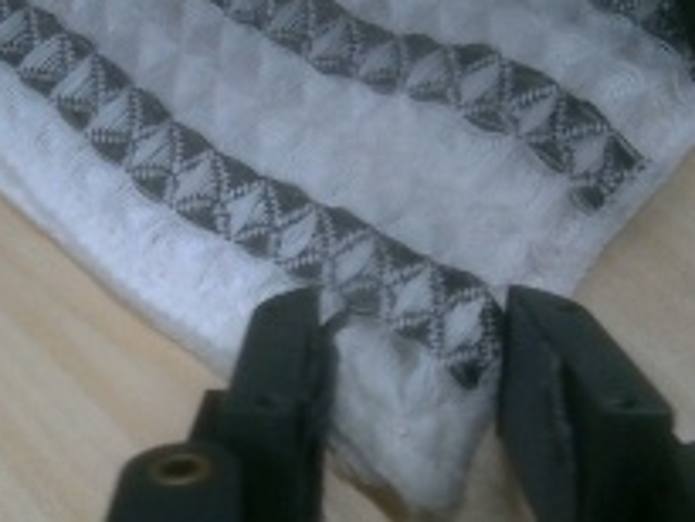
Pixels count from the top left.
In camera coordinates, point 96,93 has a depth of 12.5 cm.
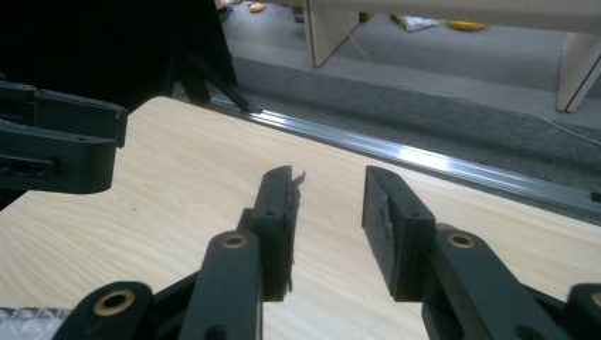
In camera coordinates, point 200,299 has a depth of 4.6 cm.
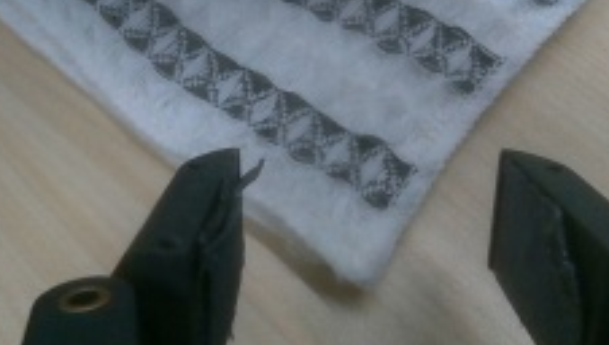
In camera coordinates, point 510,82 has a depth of 14.7 cm.
